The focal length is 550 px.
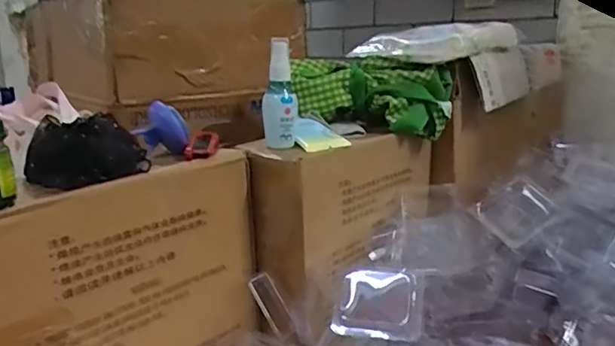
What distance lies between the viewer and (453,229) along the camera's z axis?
0.658 meters

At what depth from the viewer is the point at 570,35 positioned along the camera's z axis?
957 millimetres

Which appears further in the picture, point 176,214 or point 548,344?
point 548,344

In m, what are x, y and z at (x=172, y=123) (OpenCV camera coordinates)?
(-0.146, -0.053, 0.595)

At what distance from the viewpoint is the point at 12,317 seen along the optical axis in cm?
43.0

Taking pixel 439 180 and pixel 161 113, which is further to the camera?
pixel 439 180

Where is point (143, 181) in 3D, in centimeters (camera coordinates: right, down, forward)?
(-15.2, 0.8, 51.1)

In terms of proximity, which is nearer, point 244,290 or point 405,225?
point 244,290

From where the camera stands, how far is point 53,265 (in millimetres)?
452

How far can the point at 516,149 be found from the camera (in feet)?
2.826

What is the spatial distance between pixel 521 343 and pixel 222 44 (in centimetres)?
57.6

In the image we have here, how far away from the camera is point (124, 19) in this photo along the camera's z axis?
0.772 meters

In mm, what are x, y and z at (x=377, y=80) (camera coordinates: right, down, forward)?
(90, -120, 713)

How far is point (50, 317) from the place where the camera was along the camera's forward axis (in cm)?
45.3

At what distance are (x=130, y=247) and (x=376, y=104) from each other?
359mm

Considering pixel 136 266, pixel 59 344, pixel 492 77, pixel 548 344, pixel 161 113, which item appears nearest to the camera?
pixel 59 344

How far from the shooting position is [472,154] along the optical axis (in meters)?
0.798

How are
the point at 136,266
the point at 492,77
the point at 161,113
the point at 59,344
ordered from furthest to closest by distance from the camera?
the point at 492,77
the point at 161,113
the point at 136,266
the point at 59,344

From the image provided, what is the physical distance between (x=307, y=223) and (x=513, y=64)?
43.2cm

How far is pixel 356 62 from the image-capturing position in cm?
73.2

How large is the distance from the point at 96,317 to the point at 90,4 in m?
0.470

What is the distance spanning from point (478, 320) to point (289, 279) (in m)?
0.242

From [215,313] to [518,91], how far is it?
549mm
